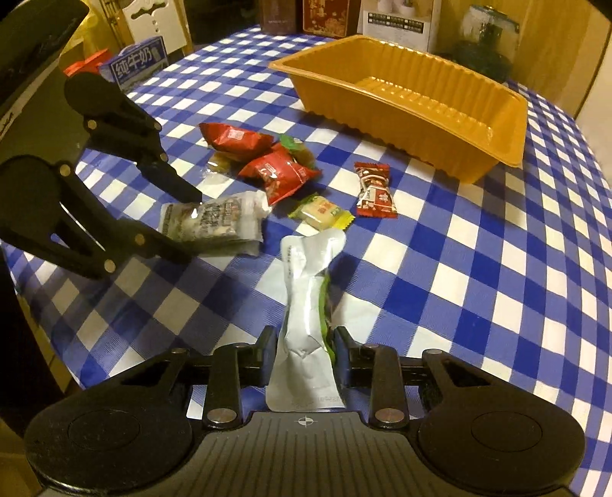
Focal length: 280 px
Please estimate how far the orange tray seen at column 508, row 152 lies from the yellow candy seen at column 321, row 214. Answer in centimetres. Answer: roughly 16.6 centimetres
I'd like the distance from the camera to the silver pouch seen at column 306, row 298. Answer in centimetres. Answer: roughly 14.4 centimetres
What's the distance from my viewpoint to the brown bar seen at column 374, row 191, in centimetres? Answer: roughly 22.0 centimetres
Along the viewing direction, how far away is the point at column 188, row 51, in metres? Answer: roughly 1.148 metres
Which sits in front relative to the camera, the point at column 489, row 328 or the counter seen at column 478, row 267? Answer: the point at column 489, row 328
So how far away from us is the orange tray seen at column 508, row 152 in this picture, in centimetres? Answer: roughly 17.6 centimetres
